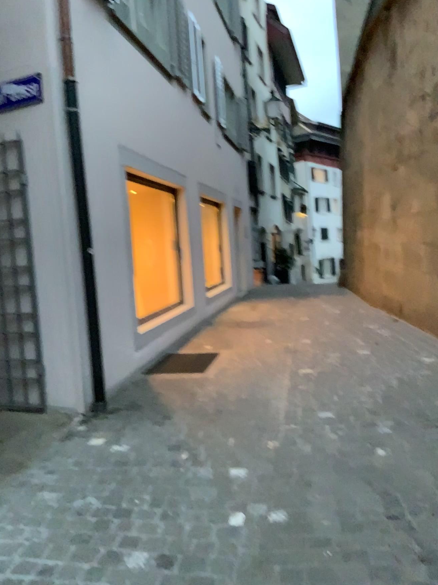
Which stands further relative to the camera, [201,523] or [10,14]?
[10,14]

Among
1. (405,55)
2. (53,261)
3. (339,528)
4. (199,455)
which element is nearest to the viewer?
(405,55)

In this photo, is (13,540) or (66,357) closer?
(13,540)

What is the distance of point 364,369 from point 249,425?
1.65 metres

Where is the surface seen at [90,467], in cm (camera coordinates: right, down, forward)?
(-76, 103, 320)

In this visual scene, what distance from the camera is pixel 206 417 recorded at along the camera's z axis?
402cm

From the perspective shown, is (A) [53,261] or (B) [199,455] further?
(A) [53,261]

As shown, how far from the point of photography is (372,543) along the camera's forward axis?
227 centimetres

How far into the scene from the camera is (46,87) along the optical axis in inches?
157

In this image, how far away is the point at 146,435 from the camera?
371 centimetres

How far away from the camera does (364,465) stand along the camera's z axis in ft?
9.91

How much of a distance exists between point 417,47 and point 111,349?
340 centimetres

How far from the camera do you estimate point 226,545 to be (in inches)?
92.5

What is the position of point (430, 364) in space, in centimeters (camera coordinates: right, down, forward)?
(194, 66, 493)

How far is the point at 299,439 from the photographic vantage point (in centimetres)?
348

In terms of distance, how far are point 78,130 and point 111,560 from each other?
2962 millimetres

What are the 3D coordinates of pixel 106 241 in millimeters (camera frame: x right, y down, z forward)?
(-901, -408, 4269)

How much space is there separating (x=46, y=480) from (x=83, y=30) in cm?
325

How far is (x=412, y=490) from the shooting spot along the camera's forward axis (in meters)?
2.68

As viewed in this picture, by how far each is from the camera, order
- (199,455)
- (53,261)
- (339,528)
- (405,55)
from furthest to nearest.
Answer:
1. (53,261)
2. (199,455)
3. (339,528)
4. (405,55)

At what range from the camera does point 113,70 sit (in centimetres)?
448

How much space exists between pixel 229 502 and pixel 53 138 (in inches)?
112

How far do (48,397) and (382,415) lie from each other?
8.35 ft
